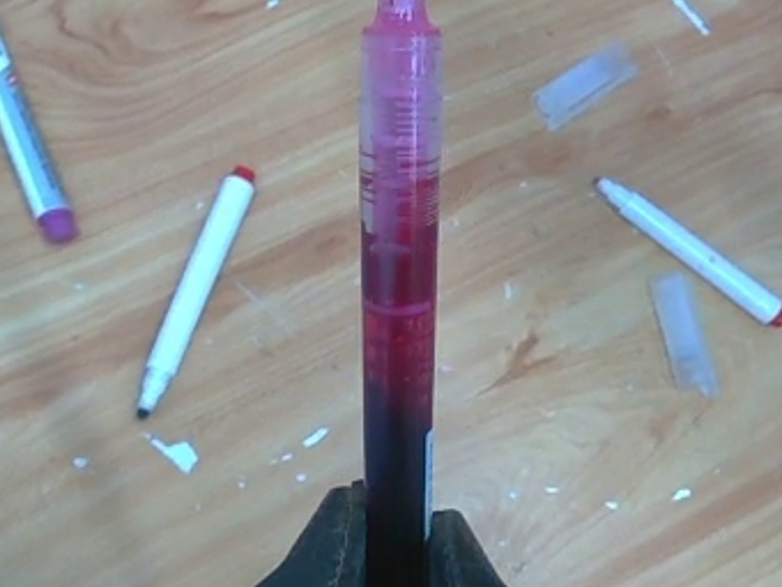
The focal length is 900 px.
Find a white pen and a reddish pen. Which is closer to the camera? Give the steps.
White pen: at (219, 229), depth ≈ 27.9 cm
Reddish pen: at (399, 44), depth ≈ 9.8 cm
Comparison: 9.8 < 27.9
Closer to the camera: reddish pen
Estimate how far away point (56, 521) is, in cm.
26.0
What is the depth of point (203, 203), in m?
0.287
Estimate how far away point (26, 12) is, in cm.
28.7
